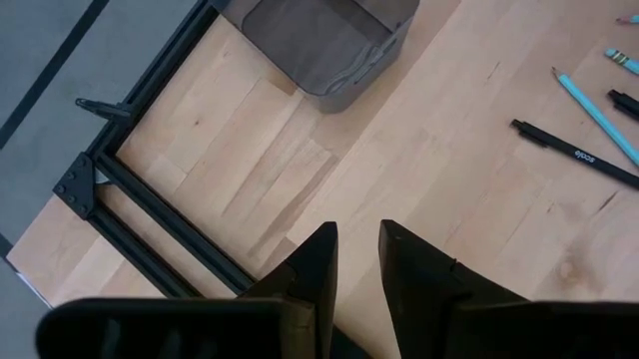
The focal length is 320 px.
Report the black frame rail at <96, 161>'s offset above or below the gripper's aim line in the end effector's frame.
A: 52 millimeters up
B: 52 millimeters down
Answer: B
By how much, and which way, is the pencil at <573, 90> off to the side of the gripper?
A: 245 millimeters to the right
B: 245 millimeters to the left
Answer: A
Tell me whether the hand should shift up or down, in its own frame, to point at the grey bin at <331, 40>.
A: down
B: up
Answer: B
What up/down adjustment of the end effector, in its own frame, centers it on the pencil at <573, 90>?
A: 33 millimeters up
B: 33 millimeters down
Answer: A
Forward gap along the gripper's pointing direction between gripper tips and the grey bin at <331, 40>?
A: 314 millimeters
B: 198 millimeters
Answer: A
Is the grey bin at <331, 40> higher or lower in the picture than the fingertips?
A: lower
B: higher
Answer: B
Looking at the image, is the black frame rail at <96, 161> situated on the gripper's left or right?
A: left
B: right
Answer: A
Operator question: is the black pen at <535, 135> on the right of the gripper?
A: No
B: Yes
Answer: B
